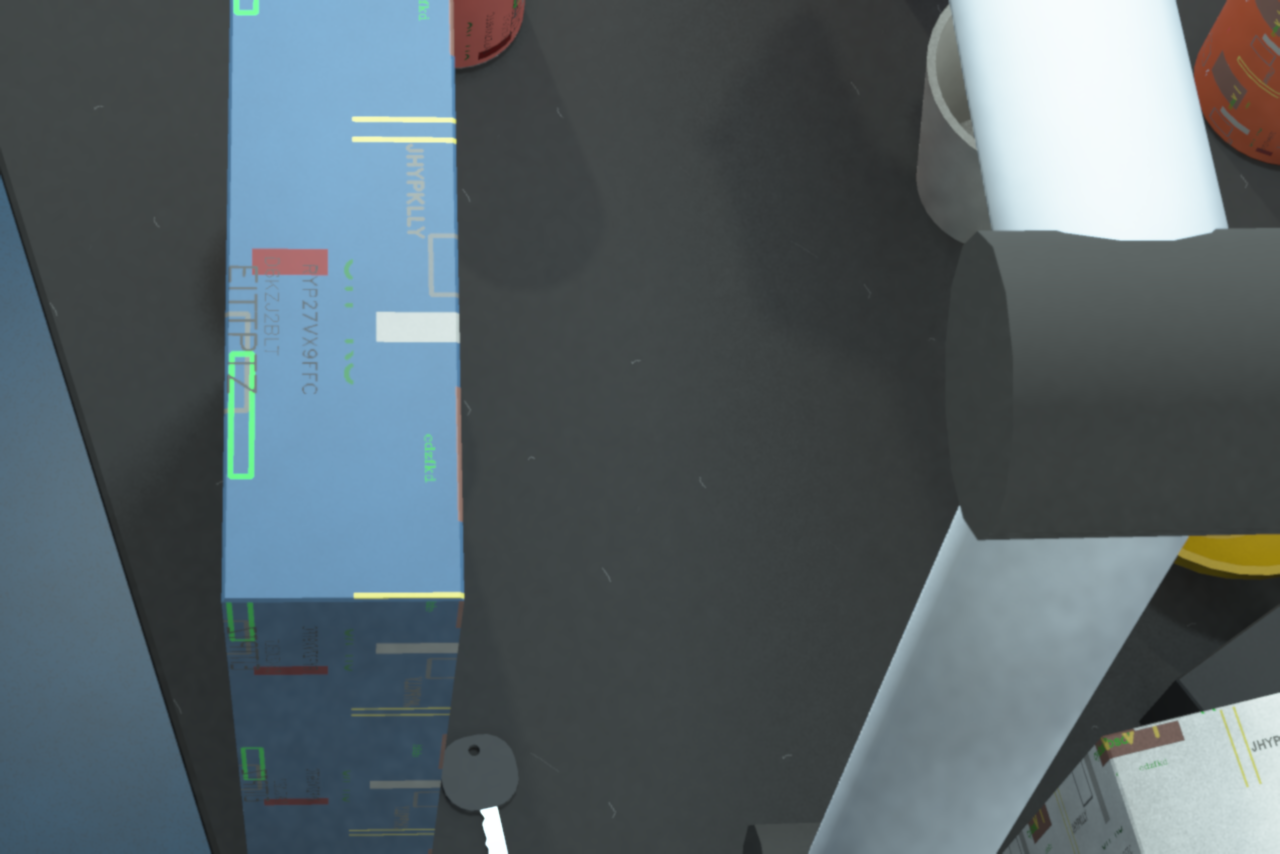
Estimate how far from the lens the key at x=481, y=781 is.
Around 996 millimeters.
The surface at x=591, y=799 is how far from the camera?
About 1001 millimeters from the camera.
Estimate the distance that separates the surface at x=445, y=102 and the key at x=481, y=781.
Around 327 millimeters.
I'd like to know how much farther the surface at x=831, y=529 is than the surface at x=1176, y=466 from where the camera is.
Close to 549 millimeters.
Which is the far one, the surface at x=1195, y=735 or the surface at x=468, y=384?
Probably the surface at x=468, y=384.
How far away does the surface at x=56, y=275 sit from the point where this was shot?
Looks like 1054 millimeters.
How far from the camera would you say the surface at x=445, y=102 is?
Around 738 millimeters.
